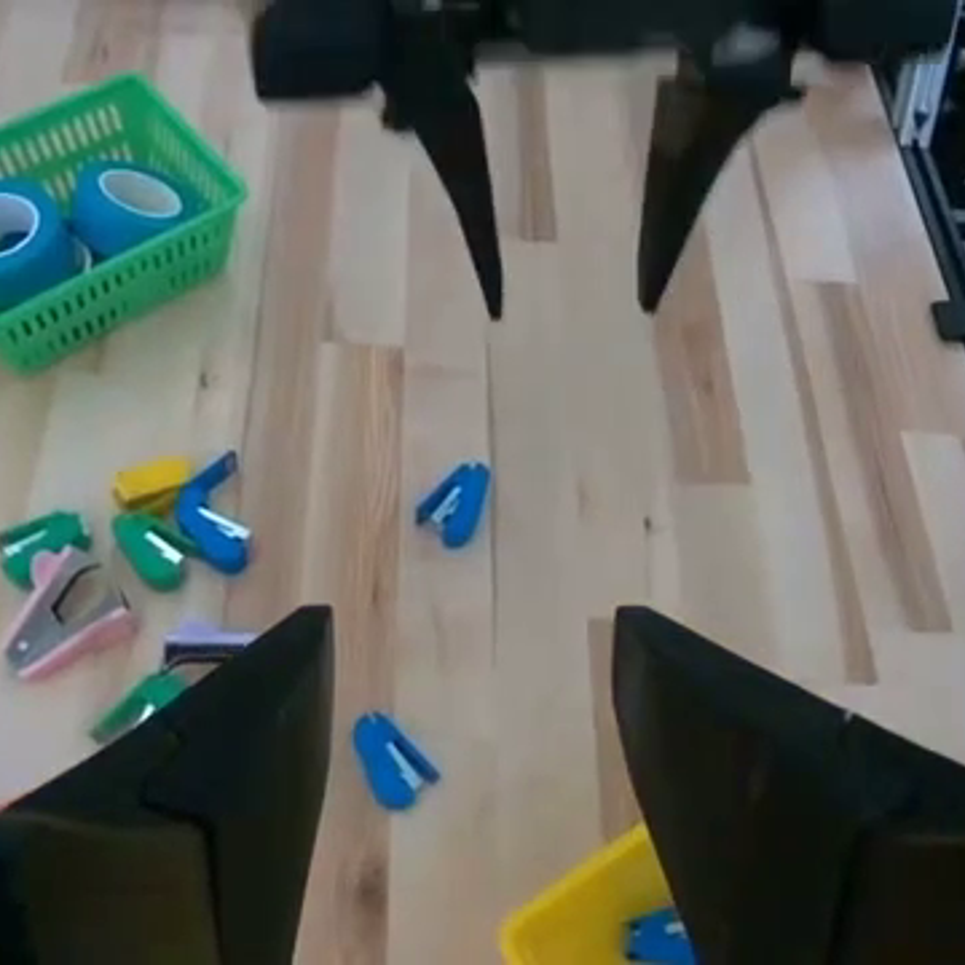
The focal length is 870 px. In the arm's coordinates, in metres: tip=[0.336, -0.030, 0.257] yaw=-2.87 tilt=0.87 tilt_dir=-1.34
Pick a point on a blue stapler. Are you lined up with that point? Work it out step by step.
Blue stapler: at (451, 510)
Where the gripper would land if lowered vertically: (394, 876)
Gap right in the picture ≈ 0.025 m
Gap up in the picture ≈ 0.155 m
Picture right, in the arm's axes = (cos(yaw), sin(yaw)) = (cos(-2.87), sin(-2.87)) = (-0.963, -0.268)
Picture up, in the arm's axes = (-sin(yaw), cos(yaw)) = (0.268, -0.963)
Move = gap right · picture right + gap up · picture up = 0.025 · (-0.963, -0.268) + 0.155 · (0.268, -0.963) = (0.017, -0.156) m
Goal = tip + move = (0.336, -0.030) + (0.017, -0.156) = (0.353, -0.186) m
Distance to move = √(0.017² + (-0.156)²) = 0.157 m
Lined up (within 0.02 m)? 0.157 ≥ 0.02, so no
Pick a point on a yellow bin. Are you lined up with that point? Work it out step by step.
Yellow bin: at (558, 923)
Where the gripper would land if lowered vertically: (394, 876)
Gap right in the picture ≈ 0.056 m
Gap up in the picture ≈ -0.019 m
Picture right, in the arm's axes = (cos(yaw), sin(yaw)) = (cos(-2.87), sin(-2.87)) = (-0.963, -0.268)
Picture up, in the arm's axes = (-sin(yaw), cos(yaw)) = (0.268, -0.963)
Move = gap right · picture right + gap up · picture up = 0.056 · (-0.963, -0.268) + (-0.019) · (0.268, -0.963) = (-0.059, 0.003) m
Goal = tip + move = (0.336, -0.030) + (-0.059, 0.003) = (0.277, -0.027) m
Distance to move = √((-0.059)² + 0.003²) = 0.059 m
Lined up (within 0.02 m)? 0.059 ≥ 0.02, so no
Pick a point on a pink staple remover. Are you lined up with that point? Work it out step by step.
Pink staple remover: at (46, 641)
Where the gripper would land if lowered vertically: (394, 876)
Gap right in the picture ≈ -0.149 m
Gap up in the picture ≈ 0.088 m
Picture right, in the arm's axes = (cos(yaw), sin(yaw)) = (cos(-2.87), sin(-2.87)) = (-0.963, -0.268)
Picture up, in the arm's axes = (-sin(yaw), cos(yaw)) = (0.268, -0.963)
Move = gap right · picture right + gap up · picture up = -0.149 · (-0.963, -0.268) + 0.088 · (0.268, -0.963) = (0.167, -0.045) m
Goal = tip + move = (0.336, -0.030) + (0.167, -0.045) = (0.503, -0.075) m
Distance to move = √(0.167² + (-0.045)²) = 0.173 m
Lined up (within 0.02 m)? 0.173 ≥ 0.02, so no
